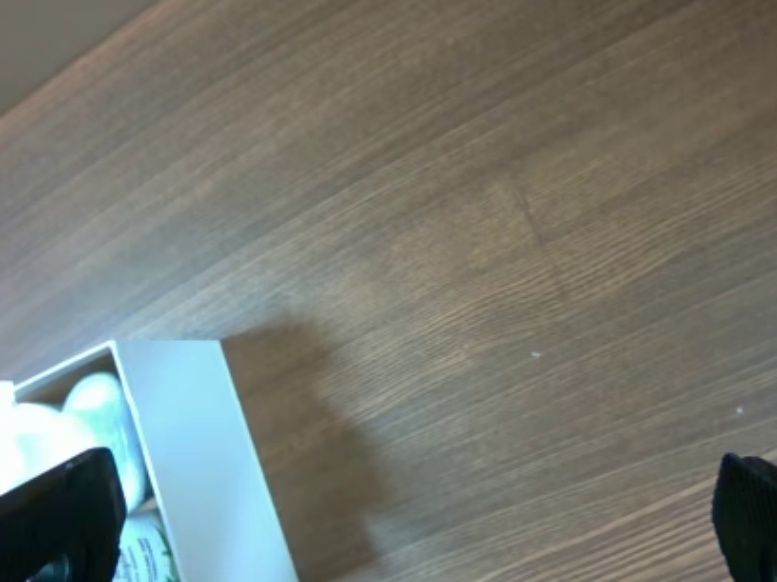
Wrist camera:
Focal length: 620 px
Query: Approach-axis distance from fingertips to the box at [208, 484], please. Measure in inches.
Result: ~8.2 in.
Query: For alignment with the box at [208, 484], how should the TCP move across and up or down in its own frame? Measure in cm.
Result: Left: 13.8 cm, down: 21.1 cm.
